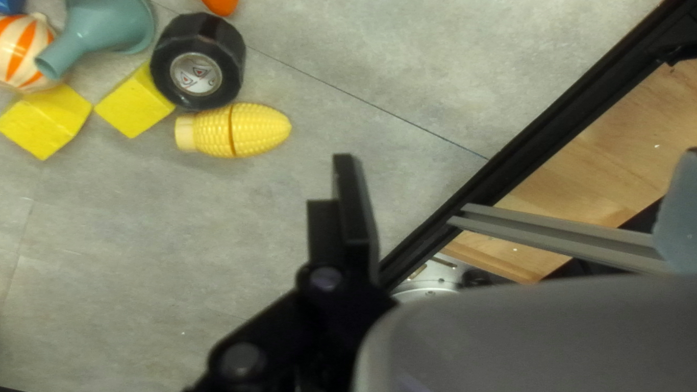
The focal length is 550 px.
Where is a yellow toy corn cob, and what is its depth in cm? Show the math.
Position in the image: (233, 128)
Endpoints: (175, 130), (291, 130)
Span in pixels = 291 - 175 = 116 px
Actual span: about 8.0 cm
Distance = focal length * actual span / span in pixels = 550 * 8.0 / 116 = 37.9 cm
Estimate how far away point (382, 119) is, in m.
0.398
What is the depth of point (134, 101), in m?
0.353
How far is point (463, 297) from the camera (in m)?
0.081
